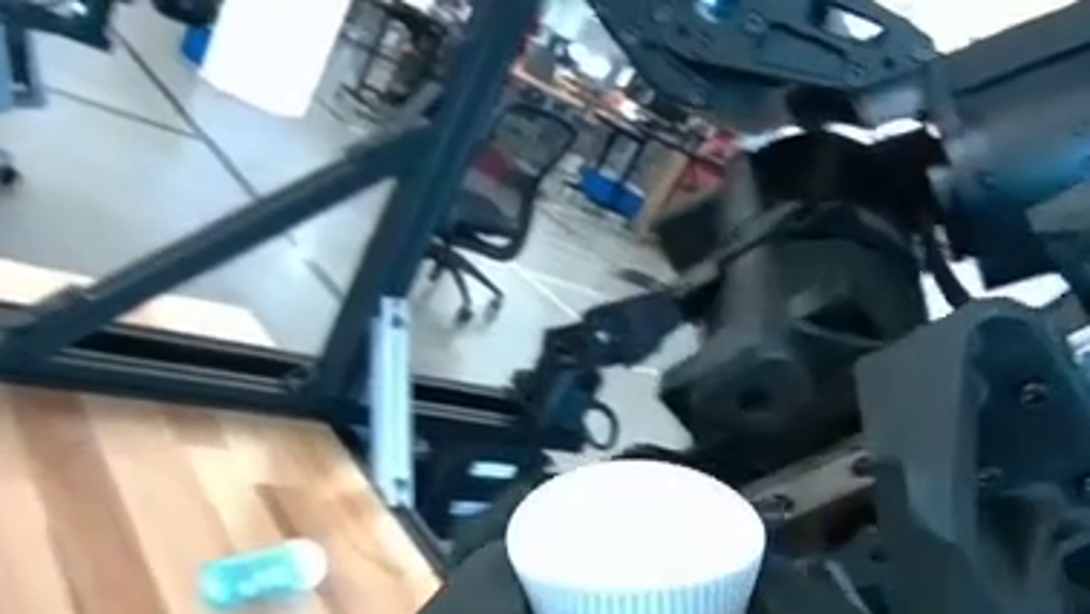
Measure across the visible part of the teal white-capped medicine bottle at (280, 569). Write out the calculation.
True size ≈ 7.2 cm
Opposite edges: (199, 590), (328, 558)
Apparent size = √((328 - 199)² + (590 - 558)²) = 133 px
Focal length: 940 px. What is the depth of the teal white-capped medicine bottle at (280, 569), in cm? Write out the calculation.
Distance = focal length × true size / apparent size = 940 × 7.2 / 133 = 50.9 cm
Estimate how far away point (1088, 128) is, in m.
0.209
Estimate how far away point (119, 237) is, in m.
2.778
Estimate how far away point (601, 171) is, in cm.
544.1
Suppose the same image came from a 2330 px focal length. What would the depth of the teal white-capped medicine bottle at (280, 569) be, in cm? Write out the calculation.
Distance = focal length × true size / apparent size = 2330 × 7.2 / 133 = 126.1 cm
